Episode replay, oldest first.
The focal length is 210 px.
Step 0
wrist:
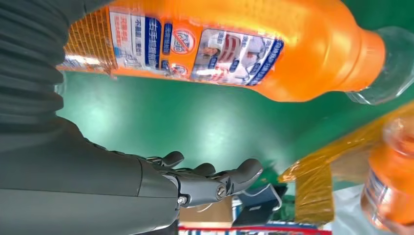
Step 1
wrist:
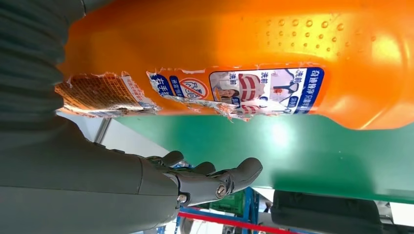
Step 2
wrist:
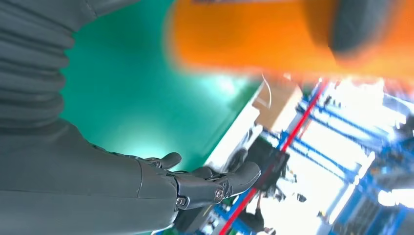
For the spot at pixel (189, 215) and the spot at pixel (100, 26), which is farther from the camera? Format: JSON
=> {"value": "spot at pixel (189, 215)"}
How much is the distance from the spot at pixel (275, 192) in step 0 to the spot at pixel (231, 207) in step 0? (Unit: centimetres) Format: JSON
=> {"value_cm": 21.5}
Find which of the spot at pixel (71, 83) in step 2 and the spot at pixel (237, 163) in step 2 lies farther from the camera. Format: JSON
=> {"value": "spot at pixel (237, 163) in step 2"}
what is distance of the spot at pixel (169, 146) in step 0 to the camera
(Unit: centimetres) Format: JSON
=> {"value_cm": 45.6}
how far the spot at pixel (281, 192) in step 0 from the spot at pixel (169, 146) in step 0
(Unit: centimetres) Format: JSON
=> {"value_cm": 42.2}
